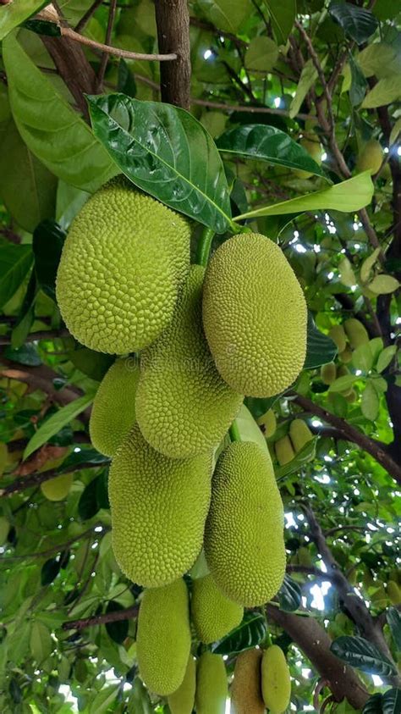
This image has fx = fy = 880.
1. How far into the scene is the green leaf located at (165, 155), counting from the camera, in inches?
38.3 in
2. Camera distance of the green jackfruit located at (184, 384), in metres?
1.024 m
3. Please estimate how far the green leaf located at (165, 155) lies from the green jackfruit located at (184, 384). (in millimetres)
260 mm
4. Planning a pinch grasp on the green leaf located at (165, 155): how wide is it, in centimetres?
9.7 cm
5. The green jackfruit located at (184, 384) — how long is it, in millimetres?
225 mm
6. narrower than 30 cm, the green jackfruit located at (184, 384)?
yes
